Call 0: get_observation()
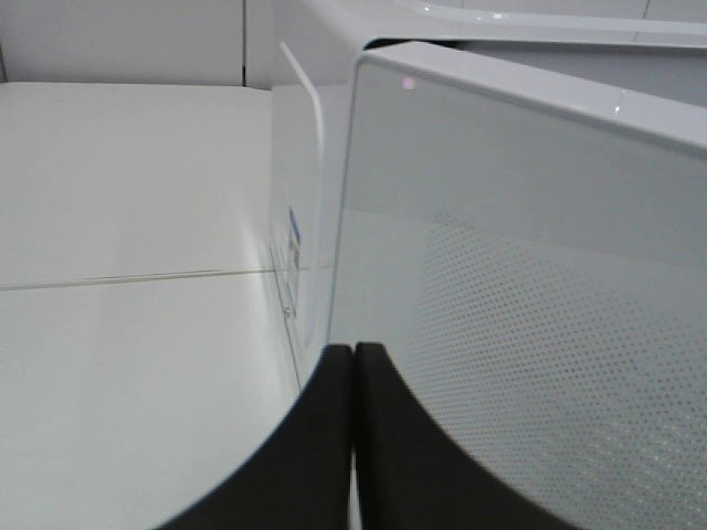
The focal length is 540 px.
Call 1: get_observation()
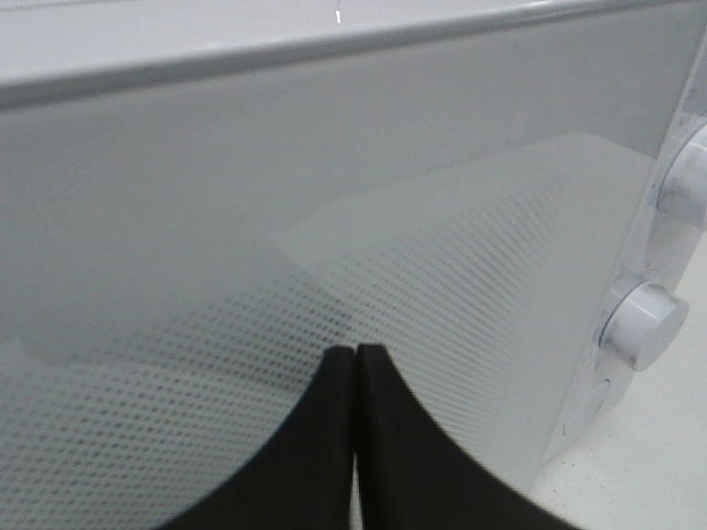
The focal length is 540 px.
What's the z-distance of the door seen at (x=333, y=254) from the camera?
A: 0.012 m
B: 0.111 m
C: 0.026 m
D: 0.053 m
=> B: 0.111 m
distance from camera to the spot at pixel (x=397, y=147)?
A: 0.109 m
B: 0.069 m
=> A: 0.109 m
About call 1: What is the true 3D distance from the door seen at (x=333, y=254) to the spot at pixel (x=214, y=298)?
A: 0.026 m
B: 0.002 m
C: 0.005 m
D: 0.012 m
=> A: 0.026 m
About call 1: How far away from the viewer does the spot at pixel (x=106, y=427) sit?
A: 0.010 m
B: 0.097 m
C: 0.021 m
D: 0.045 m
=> B: 0.097 m
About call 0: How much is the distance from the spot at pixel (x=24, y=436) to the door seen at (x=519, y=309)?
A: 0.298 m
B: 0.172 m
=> A: 0.298 m
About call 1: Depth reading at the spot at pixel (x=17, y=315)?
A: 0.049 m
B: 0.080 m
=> B: 0.080 m
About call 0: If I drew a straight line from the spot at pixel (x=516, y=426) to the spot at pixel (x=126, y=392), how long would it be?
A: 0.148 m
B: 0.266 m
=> B: 0.266 m
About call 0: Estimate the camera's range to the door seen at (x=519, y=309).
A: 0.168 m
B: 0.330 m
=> A: 0.168 m
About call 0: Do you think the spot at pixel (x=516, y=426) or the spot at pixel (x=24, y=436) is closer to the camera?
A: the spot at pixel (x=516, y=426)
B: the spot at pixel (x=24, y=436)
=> A: the spot at pixel (x=516, y=426)
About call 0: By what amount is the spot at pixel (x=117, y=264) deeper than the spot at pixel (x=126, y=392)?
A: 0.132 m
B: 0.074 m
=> A: 0.132 m
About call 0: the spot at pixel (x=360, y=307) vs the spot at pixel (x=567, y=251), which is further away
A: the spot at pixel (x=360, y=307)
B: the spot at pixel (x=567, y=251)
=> A: the spot at pixel (x=360, y=307)
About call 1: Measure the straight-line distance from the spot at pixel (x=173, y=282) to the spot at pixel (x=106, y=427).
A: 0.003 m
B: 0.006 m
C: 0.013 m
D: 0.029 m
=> D: 0.029 m
